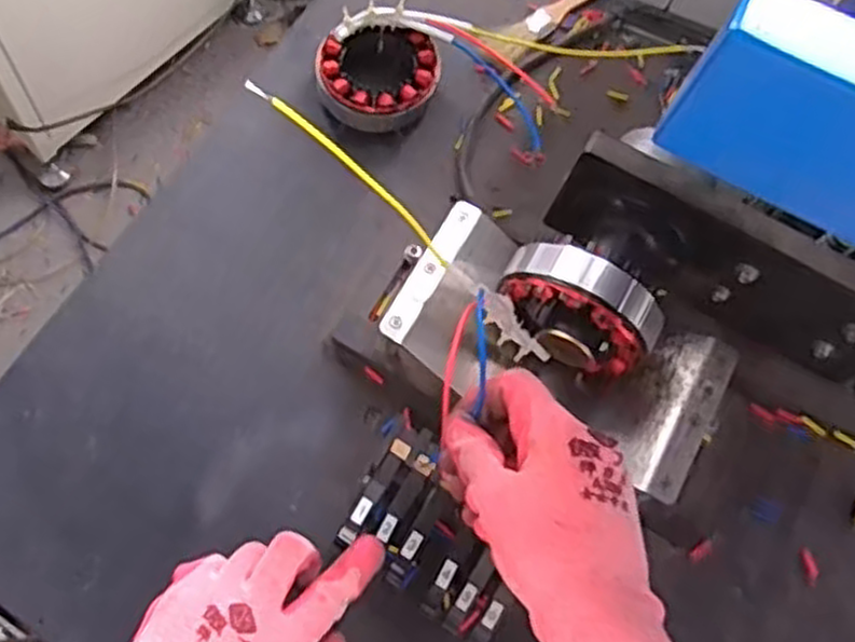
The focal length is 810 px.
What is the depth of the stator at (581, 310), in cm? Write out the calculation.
Edges: (509, 262), (648, 355)
True span: about 9.3 cm
Span in the image = sqrt((648 - 509)^2 + (355 - 262)^2) = 167 px
Depth = focal length * true span / span in the image = 810 * 9.3 / 167 = 45.1 cm
